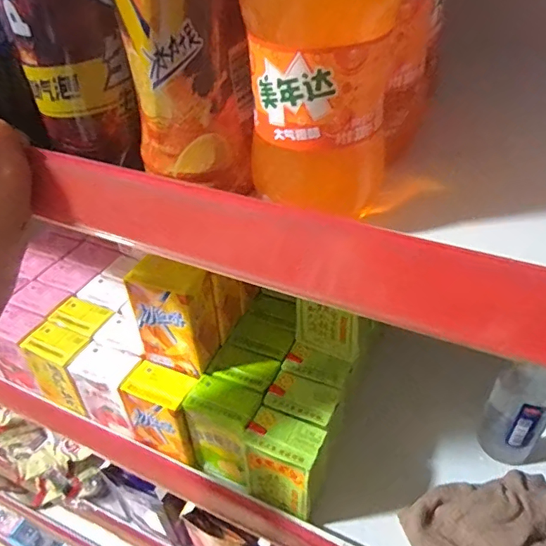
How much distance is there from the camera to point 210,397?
1.490ft

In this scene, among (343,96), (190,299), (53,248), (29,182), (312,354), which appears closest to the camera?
(343,96)

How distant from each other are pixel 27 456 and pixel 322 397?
57.2 centimetres

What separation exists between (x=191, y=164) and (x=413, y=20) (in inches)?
4.81

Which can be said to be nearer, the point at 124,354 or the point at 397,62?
the point at 397,62

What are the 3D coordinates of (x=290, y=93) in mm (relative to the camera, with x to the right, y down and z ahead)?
(7, -70, 192)

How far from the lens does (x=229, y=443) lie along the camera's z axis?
0.46 meters

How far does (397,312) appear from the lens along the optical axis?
21.3 centimetres

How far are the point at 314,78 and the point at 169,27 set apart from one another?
0.219 feet

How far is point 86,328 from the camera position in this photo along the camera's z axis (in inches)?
21.04

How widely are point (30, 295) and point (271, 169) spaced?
1.488 ft

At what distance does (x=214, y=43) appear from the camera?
21.2 cm

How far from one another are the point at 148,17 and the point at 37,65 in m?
0.08

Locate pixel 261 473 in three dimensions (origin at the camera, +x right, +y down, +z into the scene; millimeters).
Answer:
(-11, 182, 448)

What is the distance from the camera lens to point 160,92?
0.732 feet

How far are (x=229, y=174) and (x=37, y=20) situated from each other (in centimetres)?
11.1

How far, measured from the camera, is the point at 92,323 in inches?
21.24

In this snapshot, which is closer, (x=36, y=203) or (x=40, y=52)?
(x=40, y=52)

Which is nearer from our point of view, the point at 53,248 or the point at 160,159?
the point at 160,159

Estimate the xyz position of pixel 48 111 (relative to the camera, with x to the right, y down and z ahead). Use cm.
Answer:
(-11.9, -8.6, 26.2)

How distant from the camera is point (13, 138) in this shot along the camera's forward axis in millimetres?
265

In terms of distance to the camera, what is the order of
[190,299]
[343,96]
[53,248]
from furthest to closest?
[53,248], [190,299], [343,96]

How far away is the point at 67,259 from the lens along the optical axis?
62.5 centimetres
